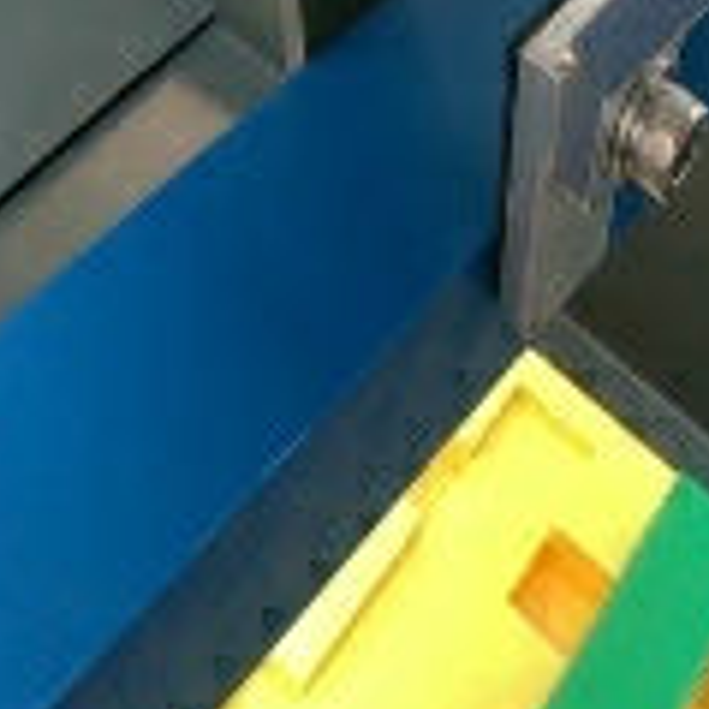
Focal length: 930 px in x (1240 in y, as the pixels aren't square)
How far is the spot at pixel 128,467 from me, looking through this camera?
Around 120 mm.
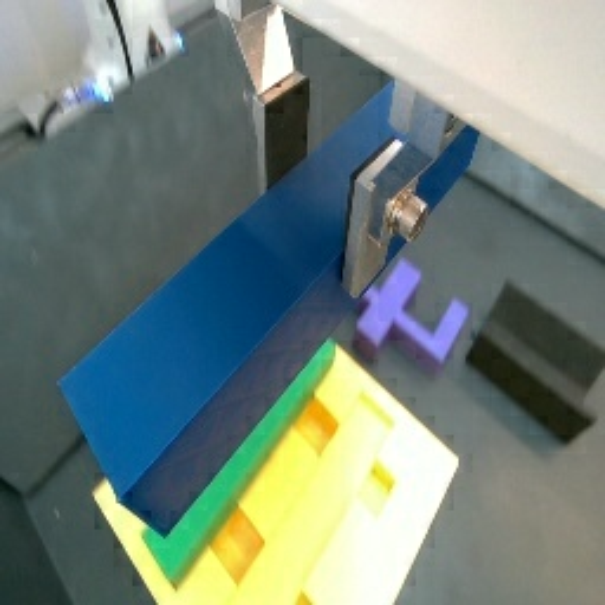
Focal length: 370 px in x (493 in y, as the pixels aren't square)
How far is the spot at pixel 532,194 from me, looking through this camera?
Around 536 mm.
